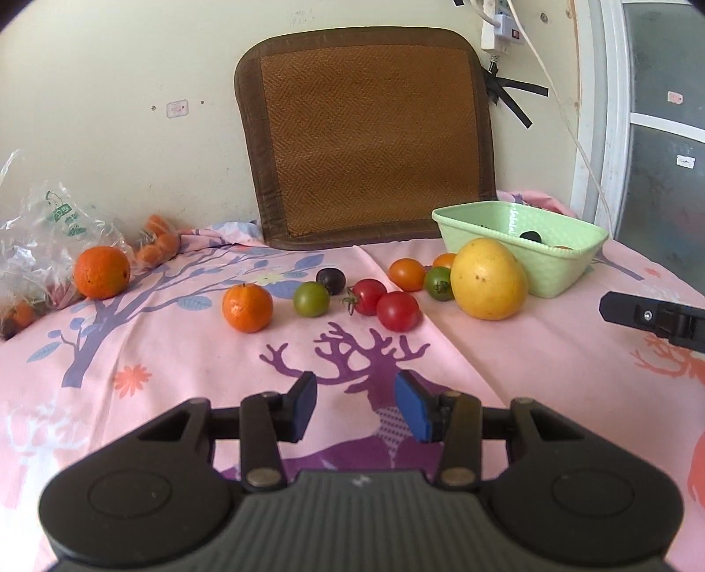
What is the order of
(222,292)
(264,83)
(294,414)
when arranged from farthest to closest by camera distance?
(264,83) > (222,292) > (294,414)

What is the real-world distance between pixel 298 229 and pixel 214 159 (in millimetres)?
169

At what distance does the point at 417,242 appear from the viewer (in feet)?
1.355

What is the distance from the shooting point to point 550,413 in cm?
8.1

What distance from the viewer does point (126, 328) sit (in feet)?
0.775

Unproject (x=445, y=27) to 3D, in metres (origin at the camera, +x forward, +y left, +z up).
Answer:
(0.380, -0.137, 0.449)

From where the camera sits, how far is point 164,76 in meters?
0.326

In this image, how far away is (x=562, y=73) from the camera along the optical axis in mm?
454

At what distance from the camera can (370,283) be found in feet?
0.814

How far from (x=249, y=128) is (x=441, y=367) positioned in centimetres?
40.7

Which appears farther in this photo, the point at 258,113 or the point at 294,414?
the point at 258,113

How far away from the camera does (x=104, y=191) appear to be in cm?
37.6

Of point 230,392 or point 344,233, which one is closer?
point 230,392

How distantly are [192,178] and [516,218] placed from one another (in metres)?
0.469

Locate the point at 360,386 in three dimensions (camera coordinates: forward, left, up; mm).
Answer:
(188, 0, -49)

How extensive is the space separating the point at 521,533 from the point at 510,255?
21.3 cm

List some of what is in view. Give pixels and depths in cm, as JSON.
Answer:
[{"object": "pink cloth", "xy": [507, 370], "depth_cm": 19.3}]

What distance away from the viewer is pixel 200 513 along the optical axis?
4.5 centimetres
